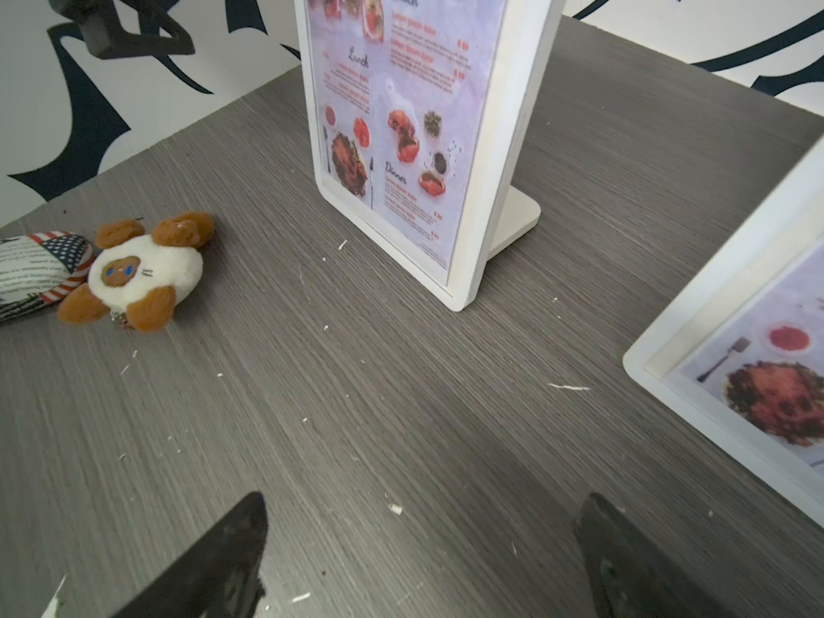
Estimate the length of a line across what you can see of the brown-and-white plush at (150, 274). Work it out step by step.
Actual size ≈ 6.7 cm
Edge pixels: (103, 251), (188, 294)
Apparent size = √((188 - 103)² + (294 - 251)²) = 95 px
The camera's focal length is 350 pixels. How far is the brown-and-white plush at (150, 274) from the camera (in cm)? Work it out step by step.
Distance from the camera = focal length · actual size / apparent size = 350 · 6.7 / 95 = 24.7 cm
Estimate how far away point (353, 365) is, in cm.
22.2
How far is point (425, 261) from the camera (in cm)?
23.2
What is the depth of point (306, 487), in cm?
18.9
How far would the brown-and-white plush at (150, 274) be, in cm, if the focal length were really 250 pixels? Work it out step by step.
Distance from the camera = focal length · actual size / apparent size = 250 · 6.7 / 95 = 17.6 cm
